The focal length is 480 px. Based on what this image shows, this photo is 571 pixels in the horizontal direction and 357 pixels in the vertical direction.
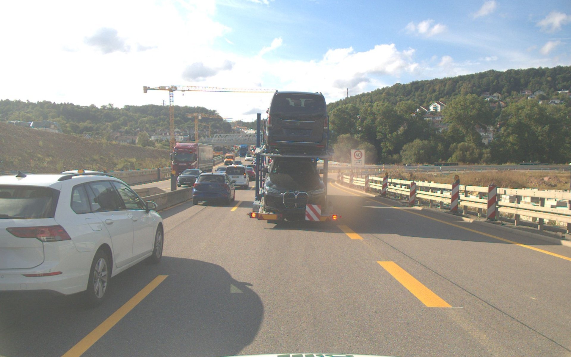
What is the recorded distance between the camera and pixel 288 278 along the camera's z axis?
23.5 feet

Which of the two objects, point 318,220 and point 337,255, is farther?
point 318,220

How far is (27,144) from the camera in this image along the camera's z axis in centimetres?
4264

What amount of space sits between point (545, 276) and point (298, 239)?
5352 mm

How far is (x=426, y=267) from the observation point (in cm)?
807

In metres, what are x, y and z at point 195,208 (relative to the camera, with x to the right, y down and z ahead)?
(-4.03, 1.33, 20.53)

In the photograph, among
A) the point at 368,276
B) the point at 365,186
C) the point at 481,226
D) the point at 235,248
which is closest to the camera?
the point at 368,276

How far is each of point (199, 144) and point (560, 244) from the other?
4836 centimetres

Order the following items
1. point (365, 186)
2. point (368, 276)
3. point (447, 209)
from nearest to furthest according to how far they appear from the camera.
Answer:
point (368, 276) < point (447, 209) < point (365, 186)

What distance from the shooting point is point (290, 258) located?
29.3 ft

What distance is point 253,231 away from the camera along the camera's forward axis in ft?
42.5

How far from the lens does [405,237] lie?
12.0 m

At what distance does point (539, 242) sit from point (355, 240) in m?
4.52

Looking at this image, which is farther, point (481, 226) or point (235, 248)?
point (481, 226)

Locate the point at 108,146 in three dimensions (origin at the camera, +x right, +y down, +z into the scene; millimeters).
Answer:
(-26028, -4006, 68704)

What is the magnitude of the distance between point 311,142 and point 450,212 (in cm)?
784

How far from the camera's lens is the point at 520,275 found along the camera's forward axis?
303 inches

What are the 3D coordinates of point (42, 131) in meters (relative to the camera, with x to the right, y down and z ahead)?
(-26.53, -4.47, 51.48)

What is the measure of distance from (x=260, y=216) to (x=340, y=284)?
22.6 ft

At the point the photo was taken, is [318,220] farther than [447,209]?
No

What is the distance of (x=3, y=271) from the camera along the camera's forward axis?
422 centimetres

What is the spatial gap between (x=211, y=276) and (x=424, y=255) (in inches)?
174

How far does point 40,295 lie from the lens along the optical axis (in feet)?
14.0
